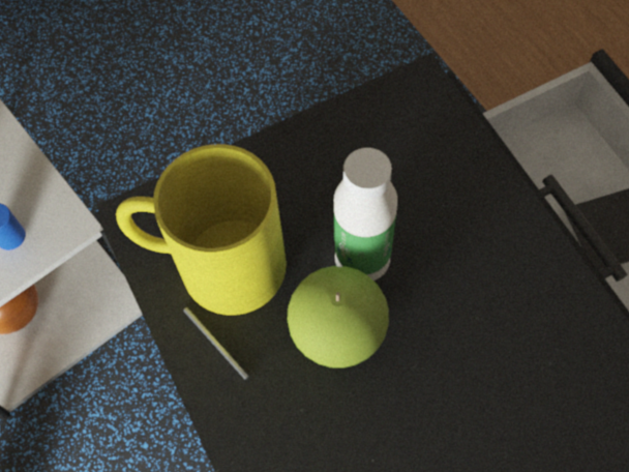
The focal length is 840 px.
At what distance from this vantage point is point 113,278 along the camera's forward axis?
104.1cm

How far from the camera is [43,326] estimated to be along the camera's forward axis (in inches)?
40.03

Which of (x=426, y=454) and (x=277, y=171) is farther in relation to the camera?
(x=277, y=171)

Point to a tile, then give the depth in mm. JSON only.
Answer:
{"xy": [613, 226], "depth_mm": 846}

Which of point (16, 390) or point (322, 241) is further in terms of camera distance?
point (16, 390)

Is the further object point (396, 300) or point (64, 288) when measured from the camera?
point (64, 288)

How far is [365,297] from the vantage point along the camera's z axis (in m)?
0.576

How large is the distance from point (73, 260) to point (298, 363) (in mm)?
524

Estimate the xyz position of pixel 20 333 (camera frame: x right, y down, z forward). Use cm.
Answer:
(-35.4, 11.8, 101.4)

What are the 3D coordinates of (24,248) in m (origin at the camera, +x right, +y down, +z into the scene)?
(-0.284, 0.013, 0.824)

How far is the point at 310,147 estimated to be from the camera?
70.2 cm

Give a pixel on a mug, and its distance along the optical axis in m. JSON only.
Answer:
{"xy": [215, 216], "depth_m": 0.658}

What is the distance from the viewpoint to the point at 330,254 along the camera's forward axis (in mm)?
659

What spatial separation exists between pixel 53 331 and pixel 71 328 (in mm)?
22

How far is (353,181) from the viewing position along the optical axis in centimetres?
53.0

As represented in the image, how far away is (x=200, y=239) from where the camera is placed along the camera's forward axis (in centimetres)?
66.3

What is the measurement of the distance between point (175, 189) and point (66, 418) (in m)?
0.497

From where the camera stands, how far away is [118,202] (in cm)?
68.4

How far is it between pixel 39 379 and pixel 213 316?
44.0 centimetres

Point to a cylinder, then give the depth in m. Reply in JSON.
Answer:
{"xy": [2, 226], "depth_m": 0.785}
